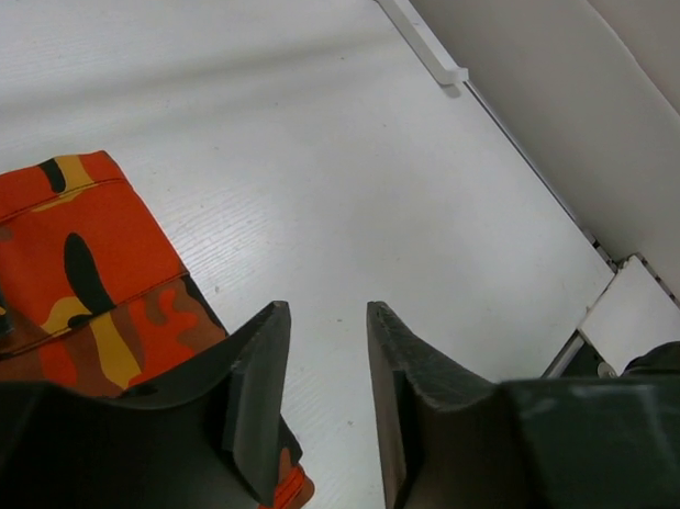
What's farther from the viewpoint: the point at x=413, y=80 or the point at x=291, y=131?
point at x=413, y=80
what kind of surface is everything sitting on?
it's a plain, smooth white surface, like a tabletop.
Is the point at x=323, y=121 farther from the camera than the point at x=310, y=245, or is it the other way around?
point at x=323, y=121
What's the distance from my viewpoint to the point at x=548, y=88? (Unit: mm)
564
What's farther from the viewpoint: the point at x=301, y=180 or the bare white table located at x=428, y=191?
bare white table located at x=428, y=191
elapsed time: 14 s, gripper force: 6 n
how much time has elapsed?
14 s
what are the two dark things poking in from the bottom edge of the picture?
the gripper's fingers
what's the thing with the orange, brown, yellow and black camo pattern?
it looks like a piece of stitched fabric, maybe a pouch or a folded garment.
